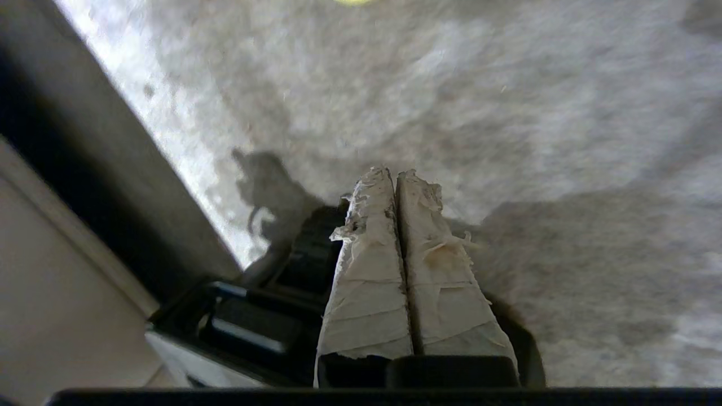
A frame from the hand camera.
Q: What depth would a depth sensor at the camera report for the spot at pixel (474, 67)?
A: 0.310 m.
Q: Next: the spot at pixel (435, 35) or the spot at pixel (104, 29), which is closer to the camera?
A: The spot at pixel (435, 35).
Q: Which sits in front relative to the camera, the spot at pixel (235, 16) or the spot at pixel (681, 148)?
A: The spot at pixel (681, 148).
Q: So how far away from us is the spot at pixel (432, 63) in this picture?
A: 0.324 m.
